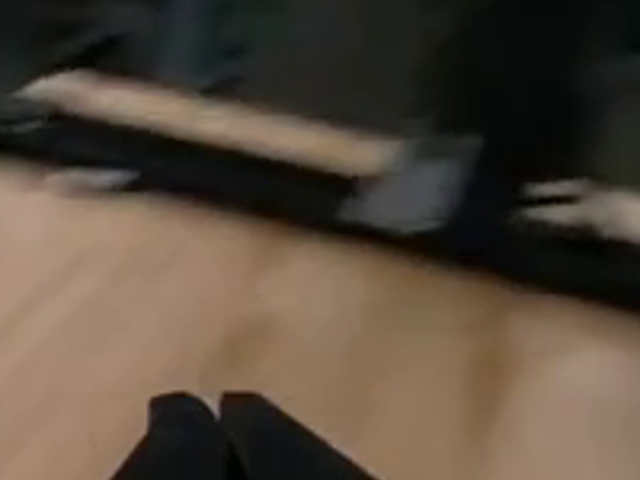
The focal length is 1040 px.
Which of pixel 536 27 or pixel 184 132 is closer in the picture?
pixel 536 27

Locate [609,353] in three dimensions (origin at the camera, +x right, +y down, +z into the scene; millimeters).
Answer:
(165, 67, 655)

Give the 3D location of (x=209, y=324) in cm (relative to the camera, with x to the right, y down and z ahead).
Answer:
(-6.7, 5.0, 60.9)

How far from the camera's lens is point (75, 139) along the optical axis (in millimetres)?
771

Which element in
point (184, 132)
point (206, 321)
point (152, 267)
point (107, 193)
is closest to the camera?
point (206, 321)

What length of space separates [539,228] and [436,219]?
7.2cm

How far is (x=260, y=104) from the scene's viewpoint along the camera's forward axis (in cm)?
311.9

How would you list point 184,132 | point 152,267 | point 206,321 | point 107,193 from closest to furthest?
point 206,321
point 152,267
point 107,193
point 184,132

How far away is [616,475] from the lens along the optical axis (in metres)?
0.554

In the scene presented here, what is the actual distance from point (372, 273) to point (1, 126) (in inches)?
12.16

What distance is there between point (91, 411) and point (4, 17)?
326.0cm

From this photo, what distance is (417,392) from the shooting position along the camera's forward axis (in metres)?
0.586

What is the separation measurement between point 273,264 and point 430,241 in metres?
0.105

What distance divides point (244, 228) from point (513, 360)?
0.200 metres

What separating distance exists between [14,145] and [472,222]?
33.6 centimetres

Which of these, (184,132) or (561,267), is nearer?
(561,267)

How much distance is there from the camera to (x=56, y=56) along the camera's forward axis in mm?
3260

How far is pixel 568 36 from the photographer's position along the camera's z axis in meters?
0.629

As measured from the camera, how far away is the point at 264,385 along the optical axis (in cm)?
56.7

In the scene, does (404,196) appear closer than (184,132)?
Yes

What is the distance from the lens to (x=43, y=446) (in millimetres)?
493

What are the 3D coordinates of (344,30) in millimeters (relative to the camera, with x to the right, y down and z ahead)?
(66, -757, 3860)

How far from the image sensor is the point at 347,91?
3303mm
